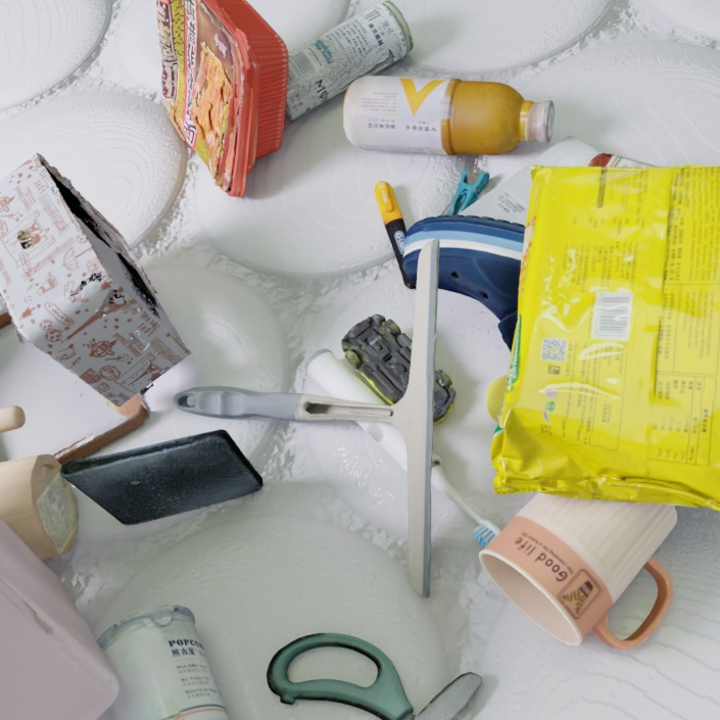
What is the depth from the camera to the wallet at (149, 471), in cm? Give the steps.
Edges: (83, 494), (248, 459)
Actual size parallel to the image plane ≈ 12.4 cm
Size in pixels = √((248 - 83)² + (494 - 459)²) = 169 px
Focal length ≈ 940 px
Depth = focal length · actual size / size in pixels = 940 · 12.4 / 169 = 69.0 cm
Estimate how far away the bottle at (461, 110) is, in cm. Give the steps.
Edges: (343, 109), (553, 122)
Actual size parallel to the image plane ≈ 19.1 cm
Size in pixels = √((553 - 343)² + (122 - 109)²) = 210 px
Depth = focal length · actual size / size in pixels = 940 · 19.1 / 210 = 85.5 cm
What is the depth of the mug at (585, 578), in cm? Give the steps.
Edges: (486, 571), (666, 571)
Actual size parallel to the image plane ≈ 11.8 cm
Size in pixels = 666 - 486 = 180 px
Depth = focal length · actual size / size in pixels = 940 · 11.8 / 180 = 61.6 cm
